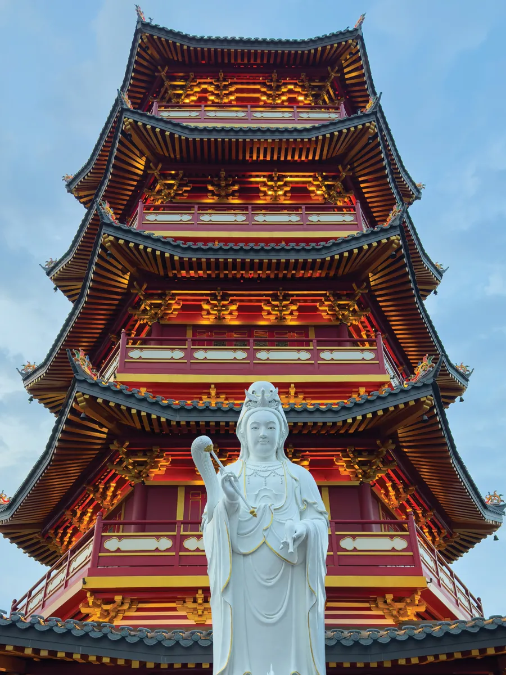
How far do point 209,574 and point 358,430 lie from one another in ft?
25.7

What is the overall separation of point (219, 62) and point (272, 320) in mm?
9584

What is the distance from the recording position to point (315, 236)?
1750cm

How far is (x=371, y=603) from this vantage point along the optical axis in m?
12.3

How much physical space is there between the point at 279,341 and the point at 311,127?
19.5 ft

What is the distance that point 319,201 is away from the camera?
64.3 feet

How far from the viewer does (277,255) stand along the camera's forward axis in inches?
627

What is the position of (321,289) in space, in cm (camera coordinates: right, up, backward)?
(168, 117, -1684)

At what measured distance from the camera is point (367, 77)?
21375 mm

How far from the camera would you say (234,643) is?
599 centimetres

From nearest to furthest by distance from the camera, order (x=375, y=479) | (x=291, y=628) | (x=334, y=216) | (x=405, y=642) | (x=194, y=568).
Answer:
(x=291, y=628) → (x=405, y=642) → (x=194, y=568) → (x=375, y=479) → (x=334, y=216)

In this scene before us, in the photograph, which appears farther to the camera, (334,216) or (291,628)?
(334,216)

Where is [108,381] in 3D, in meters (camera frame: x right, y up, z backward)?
(-3.18, -0.96, -15.14)

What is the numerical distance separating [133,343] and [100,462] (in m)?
3.50

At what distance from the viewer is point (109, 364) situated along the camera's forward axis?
17.3 metres

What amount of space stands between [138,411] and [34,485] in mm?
3762

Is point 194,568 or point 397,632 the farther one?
point 194,568

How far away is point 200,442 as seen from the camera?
633cm

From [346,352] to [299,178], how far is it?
6.53 meters

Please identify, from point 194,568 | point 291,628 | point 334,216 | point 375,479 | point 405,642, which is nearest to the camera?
point 291,628

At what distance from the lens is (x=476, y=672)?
33.4ft

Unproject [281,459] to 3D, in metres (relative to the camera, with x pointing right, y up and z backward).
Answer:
(0.31, -1.32, -7.43)
